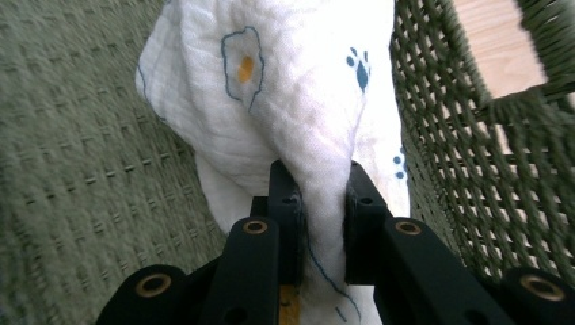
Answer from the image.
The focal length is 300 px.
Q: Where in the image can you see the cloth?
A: (285,102)
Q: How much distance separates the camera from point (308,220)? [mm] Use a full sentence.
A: From the lens, point (308,220) is about 85 mm away.
